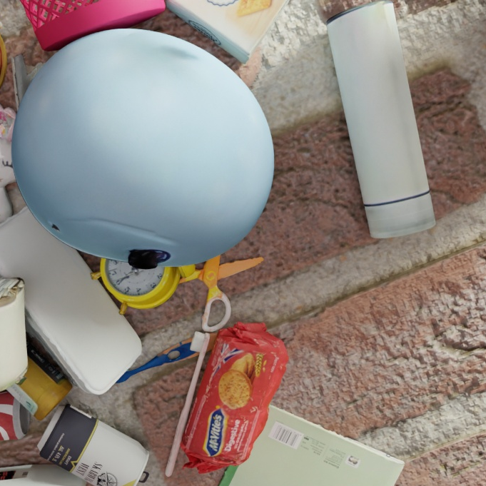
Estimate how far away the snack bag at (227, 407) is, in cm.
71.1
